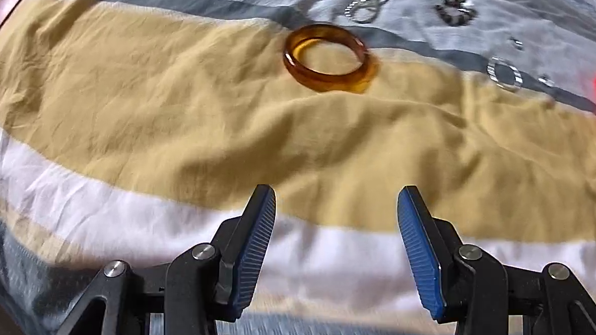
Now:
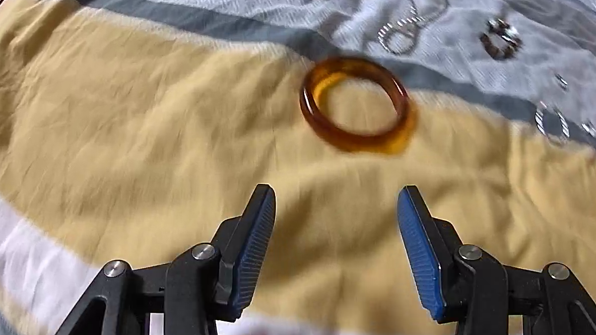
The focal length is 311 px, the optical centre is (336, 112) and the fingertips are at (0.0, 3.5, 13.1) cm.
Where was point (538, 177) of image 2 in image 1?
[491, 113]
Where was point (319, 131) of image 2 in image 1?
[298, 76]
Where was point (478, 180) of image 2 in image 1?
[429, 107]
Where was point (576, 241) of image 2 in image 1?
[532, 163]
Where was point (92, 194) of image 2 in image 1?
[117, 135]
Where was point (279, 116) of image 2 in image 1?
[266, 68]
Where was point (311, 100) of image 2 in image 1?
[291, 56]
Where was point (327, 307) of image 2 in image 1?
[307, 206]
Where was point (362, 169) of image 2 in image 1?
[332, 99]
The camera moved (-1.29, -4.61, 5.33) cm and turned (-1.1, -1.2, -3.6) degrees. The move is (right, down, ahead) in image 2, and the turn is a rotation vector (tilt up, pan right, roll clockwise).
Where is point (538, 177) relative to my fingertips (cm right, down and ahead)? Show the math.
In image 1: (491, 113)
Lens distortion: too large to triangulate
Depth by eye: about 20.6 cm
Right of the camera: about 16.1 cm
Down from the camera: about 5.2 cm
From the fingertips = (right, down, depth) - fingertips = (16.1, 5.2, 20.6) - (0.0, 3.5, 13.1) = (16.1, 1.7, 7.5) cm
Is that point where the fingertips would close? no
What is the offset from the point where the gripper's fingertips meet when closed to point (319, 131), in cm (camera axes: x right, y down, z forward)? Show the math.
In image 1: (298, 76)
Lens distortion: small
With the camera's turn undone = (298, 76) rotated by (1.1, 1.2, 3.6) degrees = (307, 68)
Shift in y = 68 - 131 = -63 px
Pixels from centre = 68 - 112 = -44 px
Depth = (focal length * move down - pixels from centre * move ahead) / shift = (311 * (-4.61) - (-44) * 5.33) / (-63) = (-1433.71 - (-234.52)) / (-63) = -1199.19 / (-63) = 19.0 cm
Right of the camera = (x - centre x) * depth / focal length = (319 - 336) * 19.0 / 311 = -1.0 cm
Down from the camera = (y - centre y) * depth / focal length = (131 - 112) * 19.0 / 311 = 1.2 cm
From the fingertips = (right, down, depth) - fingertips = (-1.0, 1.2, 19.0) - (0.0, 3.5, 13.1) = (-1.0, -2.3, 5.9) cm
Is that point where the fingertips would close? no
